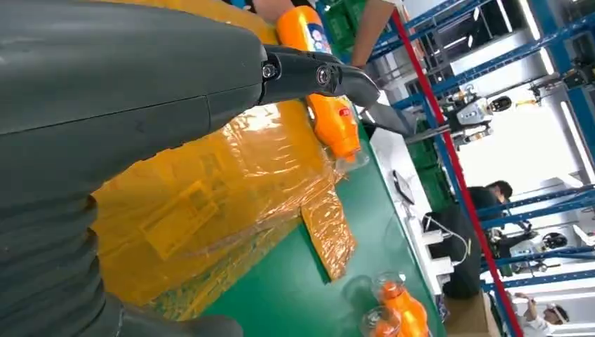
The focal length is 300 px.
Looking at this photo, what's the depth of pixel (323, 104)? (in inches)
20.5 inches

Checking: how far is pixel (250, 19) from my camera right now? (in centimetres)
47.5 centimetres

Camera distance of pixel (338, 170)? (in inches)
23.0 inches

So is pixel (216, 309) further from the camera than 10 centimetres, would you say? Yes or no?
yes

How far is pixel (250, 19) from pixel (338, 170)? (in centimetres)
30.4 centimetres

